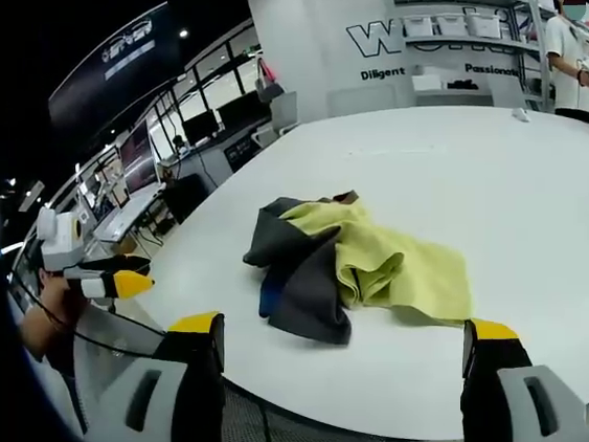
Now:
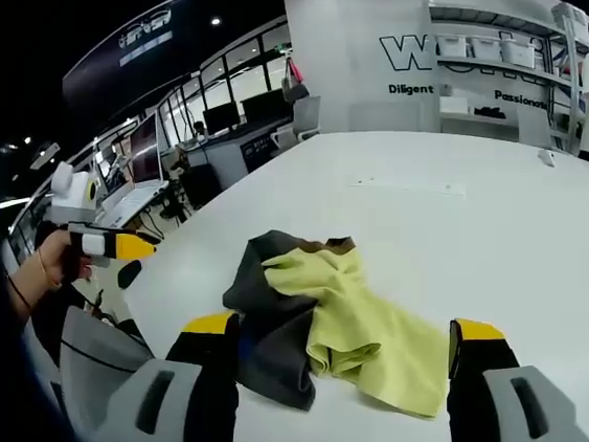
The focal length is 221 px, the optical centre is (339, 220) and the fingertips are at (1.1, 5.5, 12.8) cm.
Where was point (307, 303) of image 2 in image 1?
[329, 232]
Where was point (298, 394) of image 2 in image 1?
[335, 327]
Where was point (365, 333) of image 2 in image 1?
[388, 250]
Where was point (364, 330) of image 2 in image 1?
[386, 248]
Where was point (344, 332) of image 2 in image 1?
[368, 255]
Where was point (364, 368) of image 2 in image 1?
[392, 285]
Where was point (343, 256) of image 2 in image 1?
[350, 205]
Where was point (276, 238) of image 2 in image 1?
[285, 202]
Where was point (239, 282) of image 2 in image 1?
[258, 240]
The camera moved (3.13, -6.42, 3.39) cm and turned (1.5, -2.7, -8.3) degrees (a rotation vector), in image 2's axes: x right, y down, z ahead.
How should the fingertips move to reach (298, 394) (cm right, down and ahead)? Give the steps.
Same point in image 1: (335, 327)
Lens distortion: too large to triangulate
Estimated depth ≈ 17.6 cm
Right of the camera ≈ -4.3 cm
Down from the camera ≈ 18.2 cm
Offset = (right, down, depth) − fingertips = (-4.3, 18.2, 17.6) − (1.1, 5.5, 12.8) = (-5.4, 12.7, 4.8) cm
Between the fingers? no
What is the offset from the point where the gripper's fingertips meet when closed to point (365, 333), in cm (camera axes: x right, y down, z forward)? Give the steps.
Same point in image 1: (388, 250)
Lens distortion: too large to triangulate
Estimated depth ≈ 18.8 cm
Right of the camera ≈ 2.5 cm
Down from the camera ≈ 10.7 cm
Offset = (right, down, depth) − fingertips = (2.5, 10.7, 18.8) − (1.1, 5.5, 12.8) = (1.4, 5.2, 6.0) cm
Between the fingers? no
